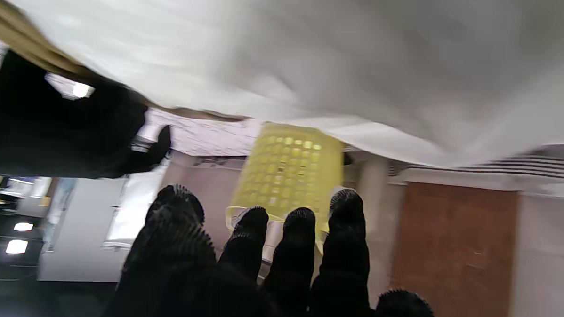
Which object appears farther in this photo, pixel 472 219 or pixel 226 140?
pixel 226 140

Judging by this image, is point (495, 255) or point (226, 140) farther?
point (226, 140)

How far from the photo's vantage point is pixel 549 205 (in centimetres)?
37.0

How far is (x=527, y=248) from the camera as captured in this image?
0.37 metres

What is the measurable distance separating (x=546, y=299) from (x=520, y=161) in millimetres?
191

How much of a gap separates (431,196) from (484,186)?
0.08 metres

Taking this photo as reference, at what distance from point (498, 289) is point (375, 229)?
0.643 ft

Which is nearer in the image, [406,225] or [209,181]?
[406,225]

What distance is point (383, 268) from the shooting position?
0.47 m

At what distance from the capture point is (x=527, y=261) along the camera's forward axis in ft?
1.20

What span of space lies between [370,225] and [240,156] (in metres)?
0.47

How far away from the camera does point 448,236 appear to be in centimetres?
43.0

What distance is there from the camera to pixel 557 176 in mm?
365

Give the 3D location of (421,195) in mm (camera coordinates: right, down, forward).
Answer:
(256, 69, 477)

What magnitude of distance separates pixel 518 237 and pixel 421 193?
0.14m

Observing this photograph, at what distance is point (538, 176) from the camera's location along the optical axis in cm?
37.7

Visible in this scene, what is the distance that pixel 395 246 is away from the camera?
1.556ft

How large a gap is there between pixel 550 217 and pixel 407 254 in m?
0.20

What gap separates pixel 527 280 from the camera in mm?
357

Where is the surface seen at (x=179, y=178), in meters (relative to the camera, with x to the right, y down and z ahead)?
(-0.408, 0.080, 1.012)

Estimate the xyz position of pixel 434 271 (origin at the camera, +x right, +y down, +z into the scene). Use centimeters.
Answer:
(25.2, 18.6, 42.5)
